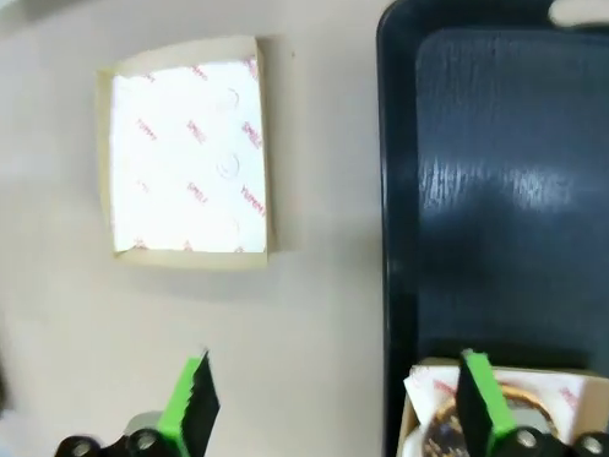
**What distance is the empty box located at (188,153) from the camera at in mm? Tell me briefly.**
309 millimetres or so.

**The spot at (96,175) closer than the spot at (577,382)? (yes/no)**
no

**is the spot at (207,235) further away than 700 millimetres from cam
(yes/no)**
no

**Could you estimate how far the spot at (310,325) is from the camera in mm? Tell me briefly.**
Maybe 306 millimetres.

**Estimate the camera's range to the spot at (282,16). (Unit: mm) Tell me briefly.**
270 millimetres from the camera.

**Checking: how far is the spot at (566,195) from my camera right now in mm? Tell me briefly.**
It's about 231 millimetres away.

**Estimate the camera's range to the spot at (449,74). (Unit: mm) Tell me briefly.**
Looks like 241 millimetres.

